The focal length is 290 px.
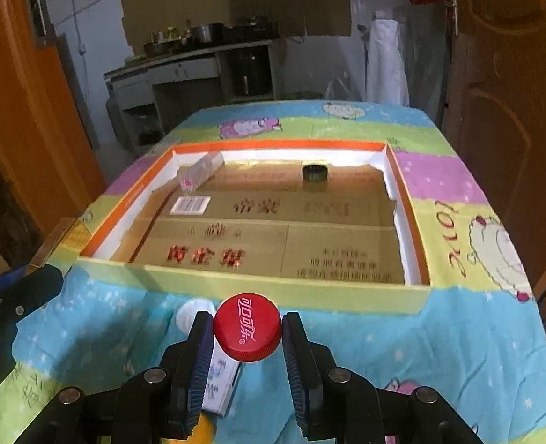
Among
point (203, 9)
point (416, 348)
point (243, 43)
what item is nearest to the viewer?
point (416, 348)

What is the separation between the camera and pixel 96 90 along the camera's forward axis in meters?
2.236

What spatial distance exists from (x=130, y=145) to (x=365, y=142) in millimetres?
2251

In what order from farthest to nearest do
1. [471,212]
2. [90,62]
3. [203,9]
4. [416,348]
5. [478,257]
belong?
[90,62] → [203,9] → [471,212] → [478,257] → [416,348]

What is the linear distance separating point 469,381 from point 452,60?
47.37 inches

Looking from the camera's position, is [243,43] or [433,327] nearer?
[433,327]

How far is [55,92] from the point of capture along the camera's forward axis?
0.915 feet

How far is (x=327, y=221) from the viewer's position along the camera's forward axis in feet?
0.899

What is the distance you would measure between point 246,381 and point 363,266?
13.1 centimetres

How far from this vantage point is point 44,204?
29.3 centimetres

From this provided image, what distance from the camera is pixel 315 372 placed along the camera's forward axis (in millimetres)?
78

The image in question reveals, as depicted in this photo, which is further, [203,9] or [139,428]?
[203,9]

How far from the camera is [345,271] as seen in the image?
229 millimetres

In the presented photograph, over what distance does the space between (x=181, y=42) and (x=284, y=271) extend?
73.95 inches

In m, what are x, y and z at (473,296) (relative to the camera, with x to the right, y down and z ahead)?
(0.170, 0.058, 0.194)

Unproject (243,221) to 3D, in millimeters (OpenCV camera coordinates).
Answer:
(-29, -1, 284)

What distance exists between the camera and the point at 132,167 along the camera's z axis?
0.438m

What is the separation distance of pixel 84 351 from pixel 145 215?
172 mm

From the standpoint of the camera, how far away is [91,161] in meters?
0.370

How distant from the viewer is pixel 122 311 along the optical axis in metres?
0.216

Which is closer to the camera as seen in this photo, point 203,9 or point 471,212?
point 471,212

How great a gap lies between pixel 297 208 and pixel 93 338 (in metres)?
0.227

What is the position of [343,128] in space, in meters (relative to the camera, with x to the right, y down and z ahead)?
(0.123, -0.163, 0.477)
